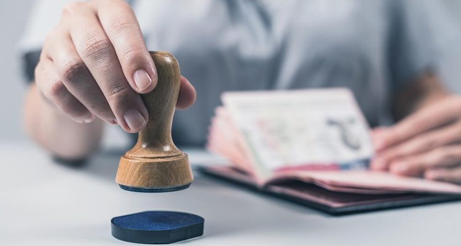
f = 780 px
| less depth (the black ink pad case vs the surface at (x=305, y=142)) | The black ink pad case |
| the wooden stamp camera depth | 47.6 cm |
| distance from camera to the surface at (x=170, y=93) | 46.7 cm |
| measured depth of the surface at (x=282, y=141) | 67.6 cm |
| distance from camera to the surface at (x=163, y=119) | 47.7 cm |
